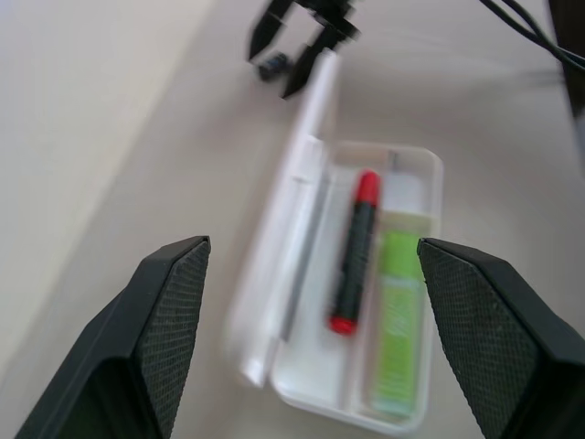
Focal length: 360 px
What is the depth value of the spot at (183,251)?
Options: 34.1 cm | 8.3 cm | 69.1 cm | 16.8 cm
8.3 cm
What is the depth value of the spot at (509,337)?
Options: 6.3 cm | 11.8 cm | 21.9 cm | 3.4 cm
6.3 cm
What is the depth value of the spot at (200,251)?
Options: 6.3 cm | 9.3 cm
9.3 cm
